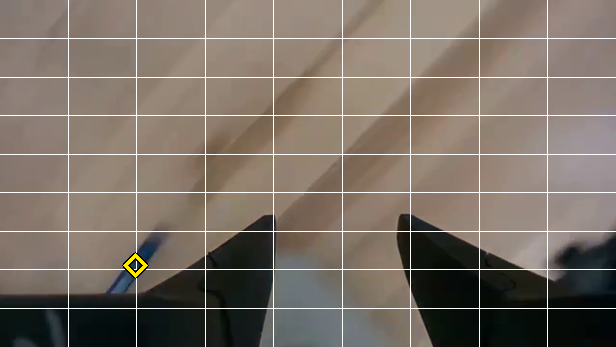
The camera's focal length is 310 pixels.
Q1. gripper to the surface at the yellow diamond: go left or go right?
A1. left

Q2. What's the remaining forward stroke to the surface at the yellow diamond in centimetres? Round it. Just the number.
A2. 5

